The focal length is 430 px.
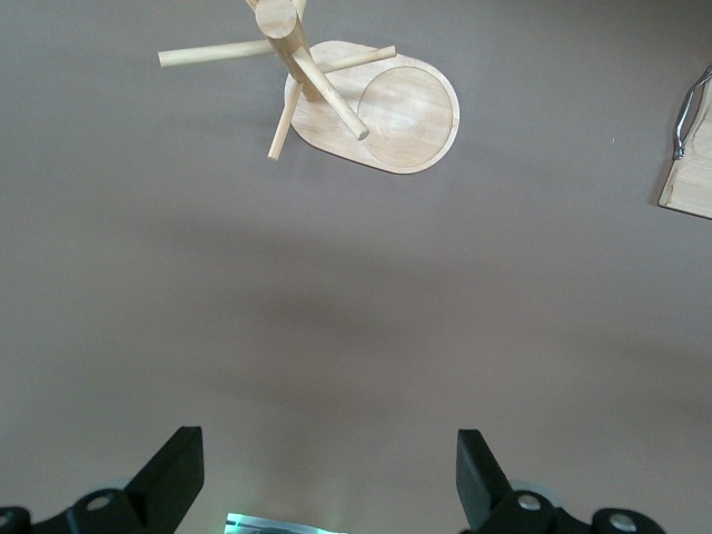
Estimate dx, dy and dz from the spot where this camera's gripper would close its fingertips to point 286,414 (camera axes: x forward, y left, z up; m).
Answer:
(0.477, 0.098, -0.150)

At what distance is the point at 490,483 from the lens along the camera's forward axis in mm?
115

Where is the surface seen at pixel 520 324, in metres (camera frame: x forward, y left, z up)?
(0.615, -0.230, -0.075)

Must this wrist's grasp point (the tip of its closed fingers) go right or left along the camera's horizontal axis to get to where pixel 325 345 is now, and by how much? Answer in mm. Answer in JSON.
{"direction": "left", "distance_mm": 38}

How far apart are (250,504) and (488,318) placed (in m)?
0.474

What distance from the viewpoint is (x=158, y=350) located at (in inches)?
23.92

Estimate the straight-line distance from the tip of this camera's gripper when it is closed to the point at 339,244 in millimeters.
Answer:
424

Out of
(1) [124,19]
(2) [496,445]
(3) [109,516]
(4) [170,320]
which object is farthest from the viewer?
(2) [496,445]

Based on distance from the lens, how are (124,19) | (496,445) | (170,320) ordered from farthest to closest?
(496,445), (170,320), (124,19)

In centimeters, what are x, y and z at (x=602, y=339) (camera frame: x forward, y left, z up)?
(62.6, -35.5, -10.0)

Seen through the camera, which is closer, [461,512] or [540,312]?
[540,312]

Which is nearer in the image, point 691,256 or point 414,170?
point 414,170

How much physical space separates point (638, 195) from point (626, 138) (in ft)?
0.255

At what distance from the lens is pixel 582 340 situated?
0.626m

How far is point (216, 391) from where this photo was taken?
0.627 meters

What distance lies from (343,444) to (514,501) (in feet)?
1.949

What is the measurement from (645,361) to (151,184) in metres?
0.741

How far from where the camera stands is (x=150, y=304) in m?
0.589

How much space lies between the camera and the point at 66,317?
23.22 inches

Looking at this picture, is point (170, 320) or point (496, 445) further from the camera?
point (496, 445)

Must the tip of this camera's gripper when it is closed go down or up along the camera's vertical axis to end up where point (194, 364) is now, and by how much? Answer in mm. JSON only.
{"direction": "down", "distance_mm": 70}

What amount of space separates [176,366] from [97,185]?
0.266 m

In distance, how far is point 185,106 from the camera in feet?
1.725

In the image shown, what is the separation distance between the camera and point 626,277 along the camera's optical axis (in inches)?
23.72

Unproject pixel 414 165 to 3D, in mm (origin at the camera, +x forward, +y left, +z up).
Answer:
(547, -70, 135)

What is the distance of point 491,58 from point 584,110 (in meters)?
0.138

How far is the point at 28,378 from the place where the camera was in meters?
0.612
